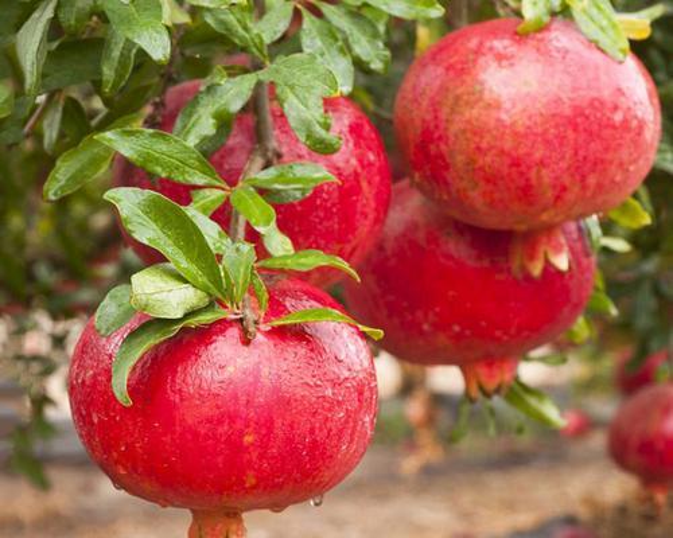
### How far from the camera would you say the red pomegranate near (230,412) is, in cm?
53.0 cm

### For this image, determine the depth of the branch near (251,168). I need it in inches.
23.3 in

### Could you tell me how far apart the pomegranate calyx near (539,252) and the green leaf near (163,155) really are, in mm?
180 mm

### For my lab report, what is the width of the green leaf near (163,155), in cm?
1.3 cm

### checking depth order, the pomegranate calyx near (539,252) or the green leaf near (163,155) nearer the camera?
The green leaf

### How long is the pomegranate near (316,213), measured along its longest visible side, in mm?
93 mm

